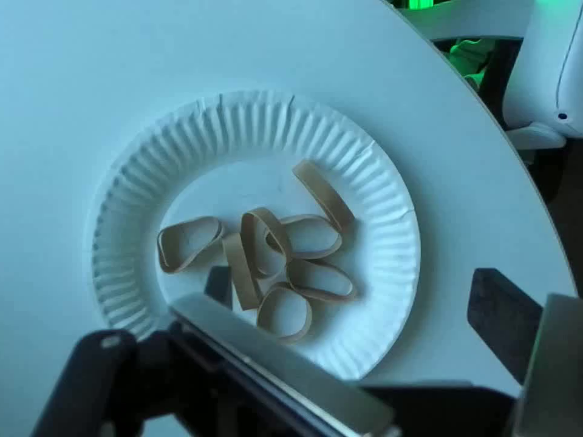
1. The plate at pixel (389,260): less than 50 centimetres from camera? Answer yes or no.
yes
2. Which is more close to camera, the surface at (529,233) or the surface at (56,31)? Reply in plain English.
The surface at (56,31) is nearer the lens.
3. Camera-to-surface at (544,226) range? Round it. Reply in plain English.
I'd say 33 centimetres.
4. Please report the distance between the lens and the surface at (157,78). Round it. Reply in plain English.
I'd say 29 centimetres.
